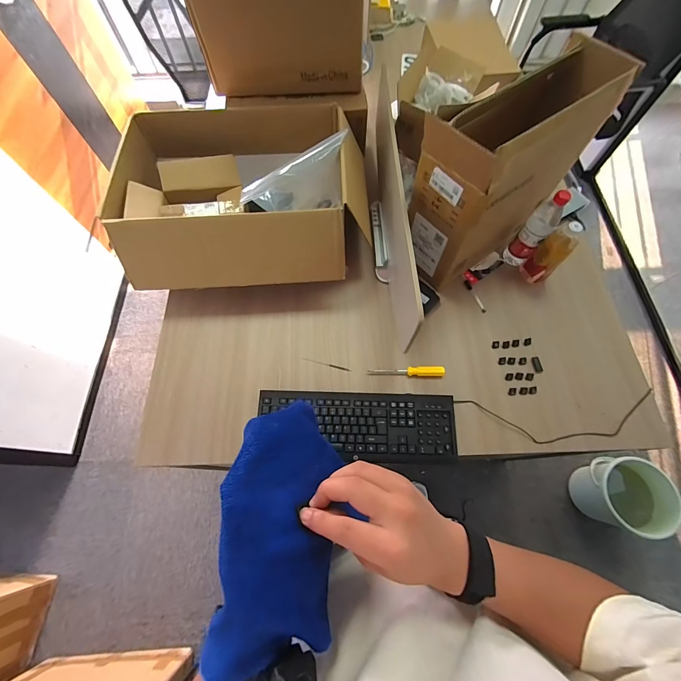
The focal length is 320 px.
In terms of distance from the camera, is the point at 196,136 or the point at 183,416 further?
the point at 196,136

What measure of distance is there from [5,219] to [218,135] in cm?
91.8

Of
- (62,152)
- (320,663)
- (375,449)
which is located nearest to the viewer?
(320,663)

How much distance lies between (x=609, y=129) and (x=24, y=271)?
9.394ft

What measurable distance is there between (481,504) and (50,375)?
6.020ft

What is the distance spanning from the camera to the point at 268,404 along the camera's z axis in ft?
2.381

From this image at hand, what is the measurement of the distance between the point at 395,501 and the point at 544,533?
58.28 inches

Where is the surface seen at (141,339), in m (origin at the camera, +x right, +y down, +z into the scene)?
(-0.986, -0.004, 1.598)

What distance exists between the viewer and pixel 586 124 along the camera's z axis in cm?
62.8

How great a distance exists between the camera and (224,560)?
0.825 feet

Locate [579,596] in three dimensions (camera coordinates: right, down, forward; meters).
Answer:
(0.220, 0.236, 0.296)

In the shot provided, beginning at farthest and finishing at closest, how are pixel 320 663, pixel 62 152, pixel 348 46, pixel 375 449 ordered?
pixel 62 152 → pixel 348 46 → pixel 375 449 → pixel 320 663

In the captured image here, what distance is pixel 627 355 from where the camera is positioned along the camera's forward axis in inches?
32.18

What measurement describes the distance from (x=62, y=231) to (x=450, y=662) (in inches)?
71.75

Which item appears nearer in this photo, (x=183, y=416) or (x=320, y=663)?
(x=320, y=663)

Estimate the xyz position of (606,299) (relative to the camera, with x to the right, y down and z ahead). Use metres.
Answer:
(0.730, -0.114, 0.883)

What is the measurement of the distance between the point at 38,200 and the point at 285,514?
1.665 metres

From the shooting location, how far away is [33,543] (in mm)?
1258

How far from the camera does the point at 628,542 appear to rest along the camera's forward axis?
127.7 centimetres

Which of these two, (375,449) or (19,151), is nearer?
(375,449)

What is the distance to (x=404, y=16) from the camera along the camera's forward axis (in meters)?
1.426

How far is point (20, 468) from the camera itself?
50.31 inches

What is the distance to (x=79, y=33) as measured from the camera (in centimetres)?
161.7
